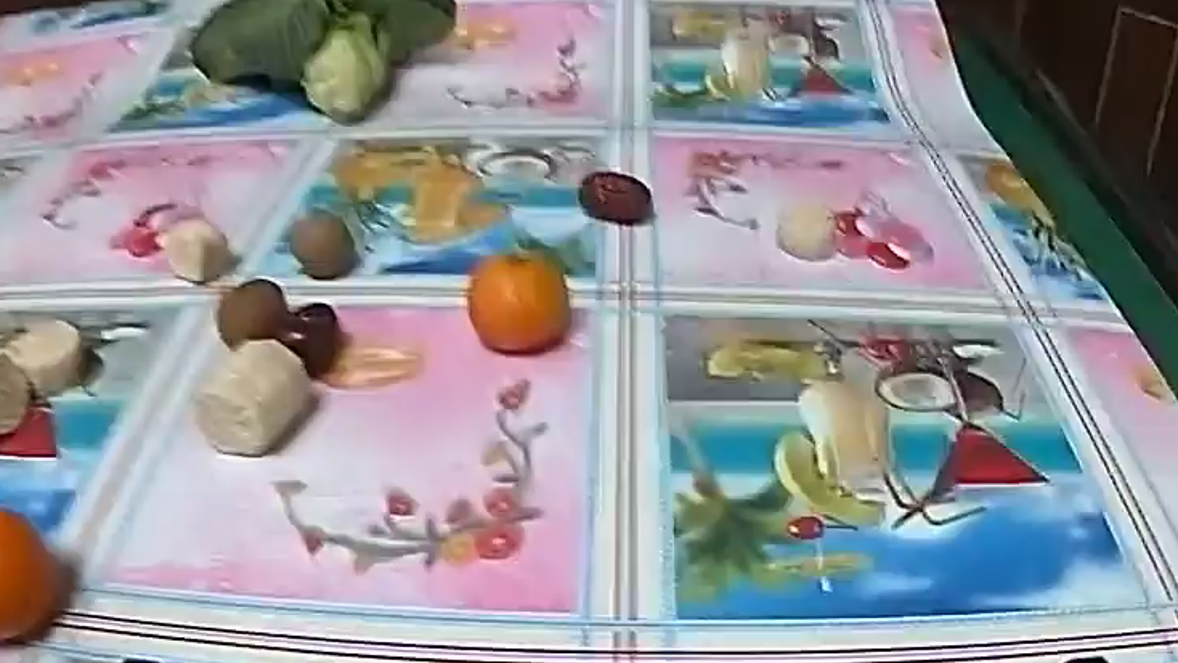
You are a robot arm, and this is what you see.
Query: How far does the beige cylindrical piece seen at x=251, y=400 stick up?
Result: 0.9 in
